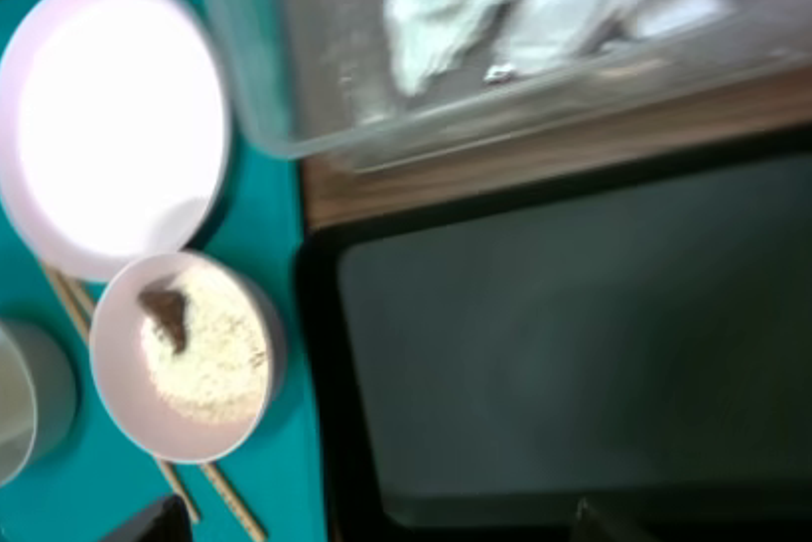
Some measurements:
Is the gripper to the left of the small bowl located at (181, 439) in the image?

No.

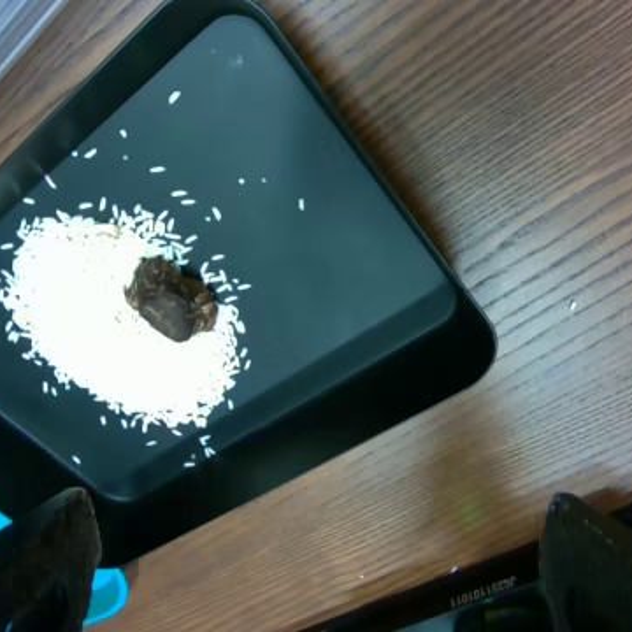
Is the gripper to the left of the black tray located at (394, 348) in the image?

Yes.

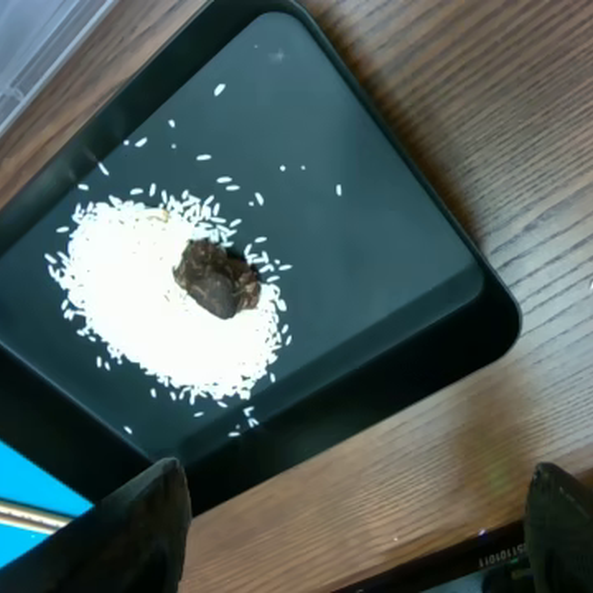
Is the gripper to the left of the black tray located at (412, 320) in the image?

Yes.

